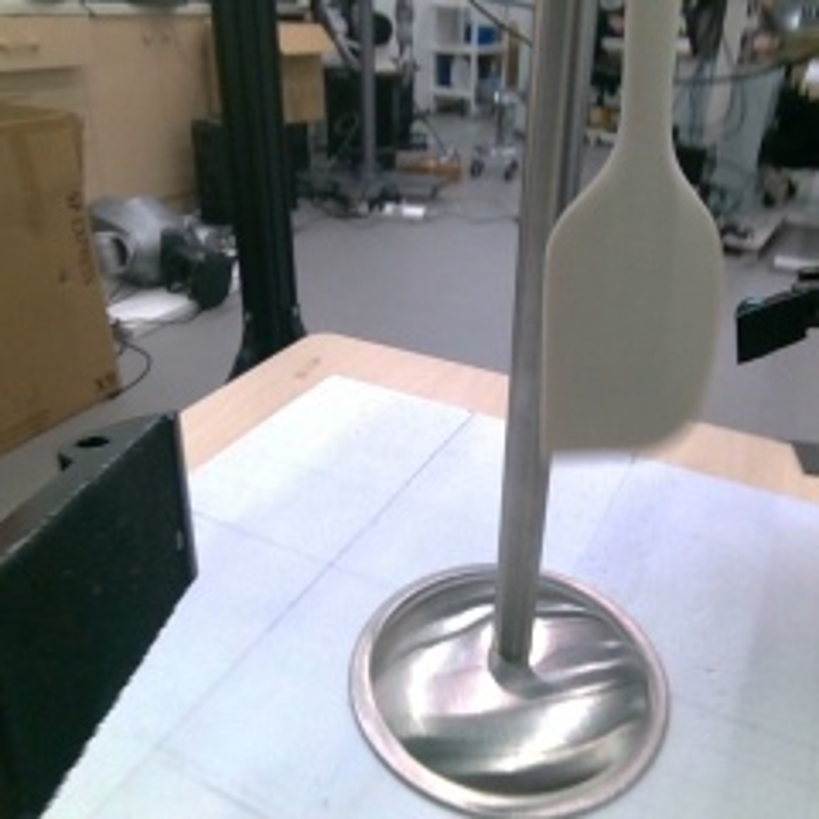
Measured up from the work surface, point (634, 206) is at 9.2 in.
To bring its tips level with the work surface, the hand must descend 8.6 in.
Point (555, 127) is 9.7 in above the work surface.
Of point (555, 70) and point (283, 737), point (555, 70) is higher.
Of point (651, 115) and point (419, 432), point (419, 432) is lower.
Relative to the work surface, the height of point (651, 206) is 9.2 in.
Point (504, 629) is 1.1 in above the work surface.
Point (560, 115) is 9.8 in above the work surface.
